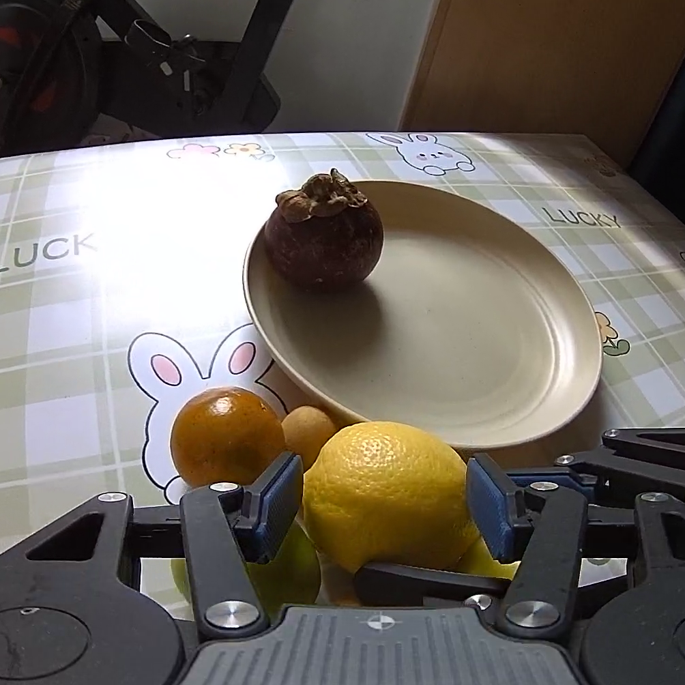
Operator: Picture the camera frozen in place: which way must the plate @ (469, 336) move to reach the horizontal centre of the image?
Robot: left
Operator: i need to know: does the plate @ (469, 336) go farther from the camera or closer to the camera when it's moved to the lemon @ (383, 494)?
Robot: closer
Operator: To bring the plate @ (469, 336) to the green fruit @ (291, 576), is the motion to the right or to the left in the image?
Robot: left
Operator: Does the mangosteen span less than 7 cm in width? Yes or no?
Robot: yes
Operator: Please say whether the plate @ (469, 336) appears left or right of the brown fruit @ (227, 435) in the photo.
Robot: right
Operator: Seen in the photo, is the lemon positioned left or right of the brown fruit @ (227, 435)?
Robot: right
